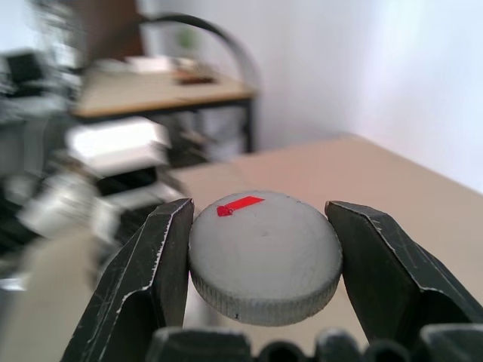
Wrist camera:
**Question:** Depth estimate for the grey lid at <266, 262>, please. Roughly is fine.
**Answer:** 8 cm.

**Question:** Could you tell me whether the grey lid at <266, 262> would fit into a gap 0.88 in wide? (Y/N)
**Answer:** N.

